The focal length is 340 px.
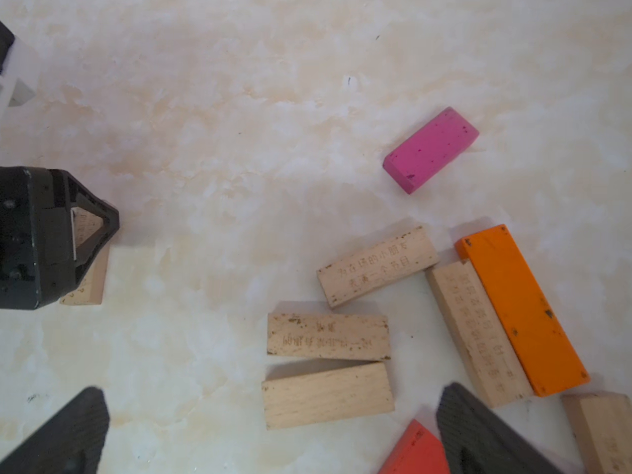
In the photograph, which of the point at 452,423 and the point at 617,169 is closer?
the point at 452,423

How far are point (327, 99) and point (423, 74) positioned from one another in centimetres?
7.9

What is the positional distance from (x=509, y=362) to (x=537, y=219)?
0.093m

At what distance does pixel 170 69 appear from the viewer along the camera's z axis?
29.4 centimetres

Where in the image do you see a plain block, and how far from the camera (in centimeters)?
(329, 394), 21.1 centimeters

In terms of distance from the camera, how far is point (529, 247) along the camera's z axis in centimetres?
24.6

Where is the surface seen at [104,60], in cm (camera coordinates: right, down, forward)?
(-21.1, -16.5, 30.0)

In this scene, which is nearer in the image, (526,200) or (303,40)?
(526,200)

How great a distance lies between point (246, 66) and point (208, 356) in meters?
0.230

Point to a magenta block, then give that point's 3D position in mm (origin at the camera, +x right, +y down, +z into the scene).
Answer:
[430, 150], at (78, -58, 249)

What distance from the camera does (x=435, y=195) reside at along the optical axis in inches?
10.11

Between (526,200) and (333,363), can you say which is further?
(526,200)

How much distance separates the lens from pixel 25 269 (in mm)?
144

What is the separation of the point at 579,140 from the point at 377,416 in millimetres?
226

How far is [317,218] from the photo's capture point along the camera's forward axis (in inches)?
9.99

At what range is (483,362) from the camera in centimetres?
21.6

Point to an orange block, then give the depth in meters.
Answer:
[523, 311], 0.222 meters

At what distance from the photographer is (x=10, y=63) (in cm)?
15.1

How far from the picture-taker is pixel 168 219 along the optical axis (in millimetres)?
255

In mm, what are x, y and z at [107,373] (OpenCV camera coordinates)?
(-148, 90, 226)
